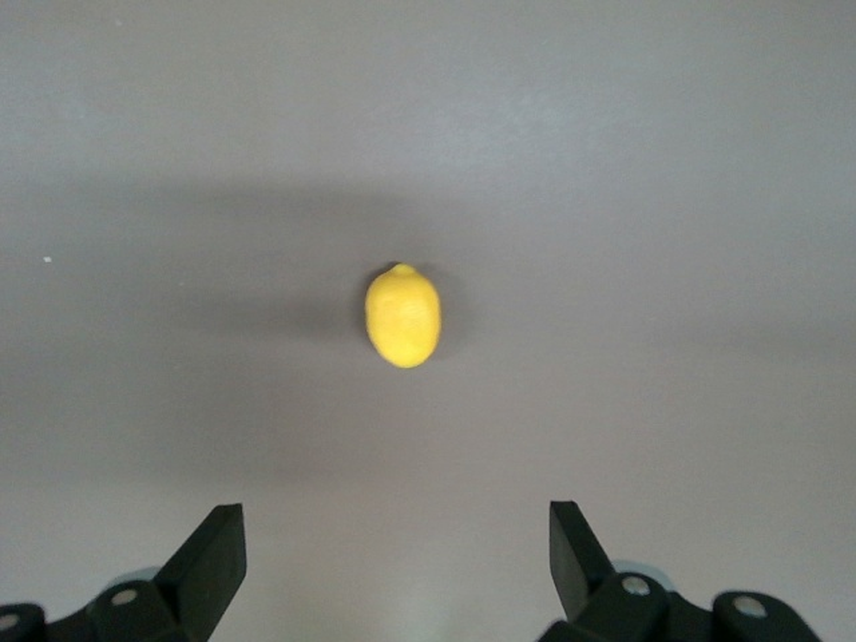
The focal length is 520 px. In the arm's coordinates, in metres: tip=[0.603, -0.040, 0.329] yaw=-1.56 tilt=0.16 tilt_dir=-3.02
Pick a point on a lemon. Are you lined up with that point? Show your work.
Lemon: at (403, 301)
Going straight down, the gripper lands at: (408, 305)
Offset right in the image ≈ -0.004 m
Offset up in the image ≈ 0.003 m
Image right, in the arm's axes = (cos(yaw), sin(yaw)) = (cos(-1.56), sin(-1.56)) = (0.011, -1.000)
Image up, in the arm's axes = (-sin(yaw), cos(yaw)) = (1.000, 0.011)
Move = offset right * image right + offset up * image up = -0.004 * (0.011, -1.000) + 0.003 * (1.000, 0.011) = (0.003, 0.004) m
Goal = tip + move = (0.603, -0.040) + (0.003, 0.004) = (0.606, -0.036) m
Length of the move = sqrt(0.003^2 + 0.004^2) = 0.005 m
Lined up (within 0.02 m)? 0.005 < 0.02, so yes
